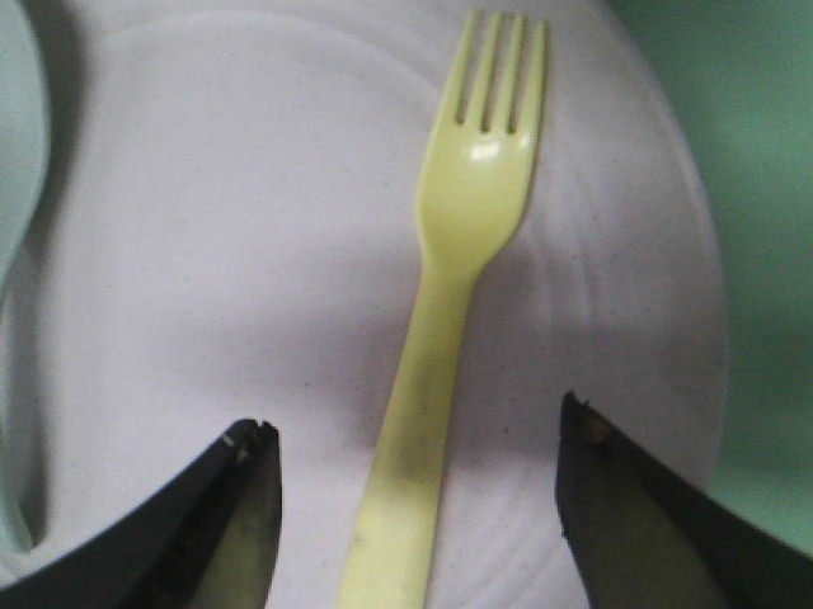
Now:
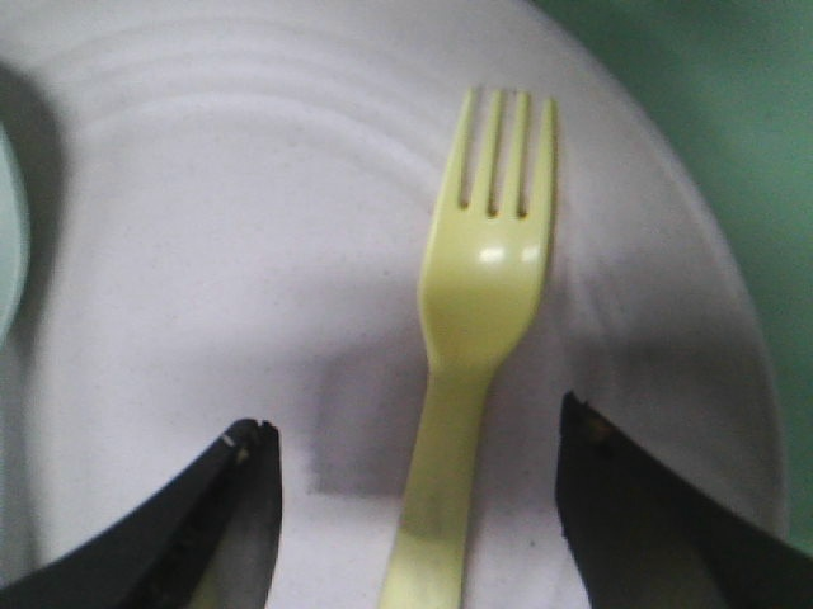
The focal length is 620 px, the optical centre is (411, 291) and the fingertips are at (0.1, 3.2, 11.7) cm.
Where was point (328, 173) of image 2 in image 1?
[336, 90]
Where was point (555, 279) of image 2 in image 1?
[538, 192]
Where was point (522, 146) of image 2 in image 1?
[516, 67]
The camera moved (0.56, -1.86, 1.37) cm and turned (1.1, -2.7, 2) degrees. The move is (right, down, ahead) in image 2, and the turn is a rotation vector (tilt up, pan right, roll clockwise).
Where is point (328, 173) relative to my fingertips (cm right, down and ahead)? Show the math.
In image 1: (336, 90)
Lens distortion: small
With the camera's turn undone = (336, 90) rotated by (-1.1, 2.7, -2) degrees = (359, 106)
Disparity in y = 106 - 173 = -67 px
Pixels from centre = 106 - 291 = -185 px
Depth = (focal length * move down - pixels from centre * move ahead) / disparity = (620 * (-1.86) - (-185) * 1.37) / (-67) = (-1153.2 - (-253.45)) / (-67) = -899.75 / (-67) = 13.4 cm
Right of the camera = (x - centre x) * depth / focal length = (328 - 411) * 13.4 / 620 = -1.8 cm
Down from the camera = (y - centre y) * depth / focal length = (173 - 291) * 13.4 / 620 = -2.6 cm
Offset = (right, down, depth) - fingertips = (-1.8, -2.6, 13.4) - (0.1, 3.2, 11.7) = (-1.9, -5.8, 1.7) cm
Between the fingers? no
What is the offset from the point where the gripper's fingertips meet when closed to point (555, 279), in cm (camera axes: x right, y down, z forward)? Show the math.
In image 1: (538, 192)
Lens distortion: small
With the camera's turn undone = (538, 192) rotated by (-1.1, 2.7, -2) degrees = (565, 198)
Disparity in y = 198 - 279 = -81 px
Pixels from centre = 198 - 291 = -93 px
Depth = (focal length * move down - pixels from centre * move ahead) / disparity = (620 * (-1.86) - (-93) * 1.37) / (-81) = (-1153.2 - (-127.41)) / (-81) = -1025.79 / (-81) = 12.7 cm
Right of the camera = (x - centre x) * depth / focal length = (555 - 411) * 12.7 / 620 = 2.9 cm
Down from the camera = (y - centre y) * depth / focal length = (279 - 291) * 12.7 / 620 = -0.2 cm
Offset = (right, down, depth) - fingertips = (2.9, -0.2, 12.7) - (0.1, 3.2, 11.7) = (2.8, -3.4, 1.0) cm
Between the fingers? no
